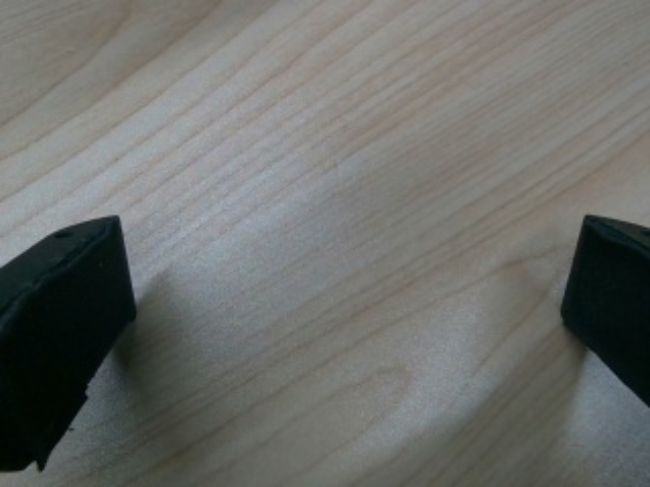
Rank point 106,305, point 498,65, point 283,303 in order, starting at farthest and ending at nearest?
point 498,65
point 283,303
point 106,305

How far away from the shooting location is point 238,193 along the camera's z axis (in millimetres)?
108

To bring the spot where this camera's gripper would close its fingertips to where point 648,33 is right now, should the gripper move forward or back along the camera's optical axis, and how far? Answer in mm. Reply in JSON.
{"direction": "forward", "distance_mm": 20}

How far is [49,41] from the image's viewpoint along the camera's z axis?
12.4 cm

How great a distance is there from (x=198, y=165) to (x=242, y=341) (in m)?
0.046

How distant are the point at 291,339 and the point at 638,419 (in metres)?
0.073

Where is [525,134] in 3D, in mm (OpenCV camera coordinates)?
(52, -29, 116)

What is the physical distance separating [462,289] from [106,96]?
4.10 inches

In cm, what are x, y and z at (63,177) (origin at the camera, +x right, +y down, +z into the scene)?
(-6.5, -1.6, 10.8)

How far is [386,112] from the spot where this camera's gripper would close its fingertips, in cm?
3.8

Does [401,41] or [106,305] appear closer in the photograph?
[106,305]

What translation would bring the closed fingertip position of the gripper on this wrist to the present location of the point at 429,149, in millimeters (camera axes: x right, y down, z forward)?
(19, -26, 2)

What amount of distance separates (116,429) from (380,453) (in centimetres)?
5.3

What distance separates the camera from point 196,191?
0.107m

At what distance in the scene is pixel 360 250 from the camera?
4.05 inches

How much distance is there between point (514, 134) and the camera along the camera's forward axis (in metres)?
0.116

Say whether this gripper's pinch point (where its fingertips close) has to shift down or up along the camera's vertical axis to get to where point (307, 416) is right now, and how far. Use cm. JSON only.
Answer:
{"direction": "down", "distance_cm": 3.3}

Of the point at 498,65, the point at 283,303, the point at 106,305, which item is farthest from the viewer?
the point at 498,65

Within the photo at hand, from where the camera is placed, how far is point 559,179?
111 millimetres

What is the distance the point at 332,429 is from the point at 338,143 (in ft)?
0.224

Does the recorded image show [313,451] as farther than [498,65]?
No

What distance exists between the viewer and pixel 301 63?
0.404 feet

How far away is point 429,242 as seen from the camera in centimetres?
10.4

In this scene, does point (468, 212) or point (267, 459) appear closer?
point (267, 459)

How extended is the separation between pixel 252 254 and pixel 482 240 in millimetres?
54

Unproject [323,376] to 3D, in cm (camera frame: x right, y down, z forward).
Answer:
(0.0, 2.8, 9.2)

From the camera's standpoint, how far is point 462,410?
0.296ft
